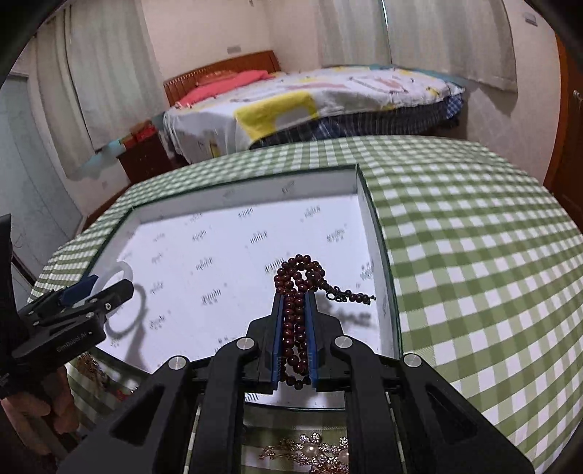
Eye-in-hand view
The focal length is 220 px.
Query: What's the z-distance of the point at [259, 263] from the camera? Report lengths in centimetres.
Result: roughly 19.2 centimetres
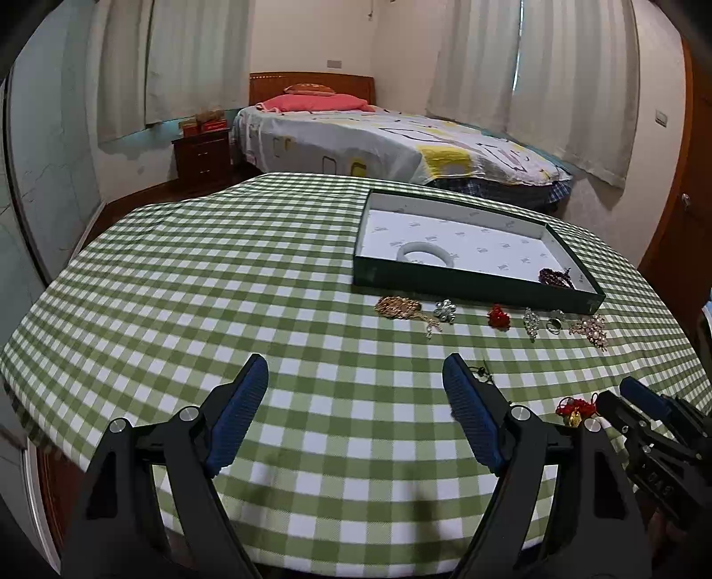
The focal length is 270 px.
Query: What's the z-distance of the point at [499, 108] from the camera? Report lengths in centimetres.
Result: roughly 145.3 centimetres
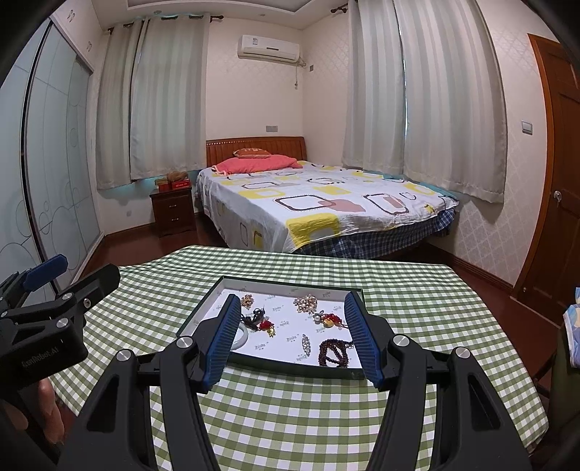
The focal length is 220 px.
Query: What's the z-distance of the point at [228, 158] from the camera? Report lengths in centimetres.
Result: roughly 249.7 centimetres
